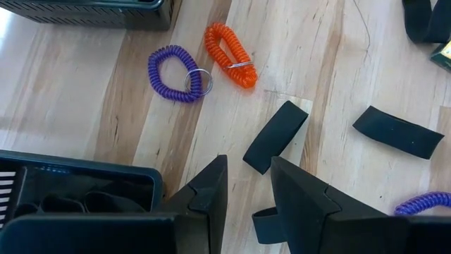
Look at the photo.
Starting at the orange coil @ (242,74) in the picture, which horizontal direction leads toward the purple coil @ (173,50), left or right? -> left
Which one, the black strip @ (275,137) or the purple coil @ (173,50), is not the rightmost of the two? -> the purple coil
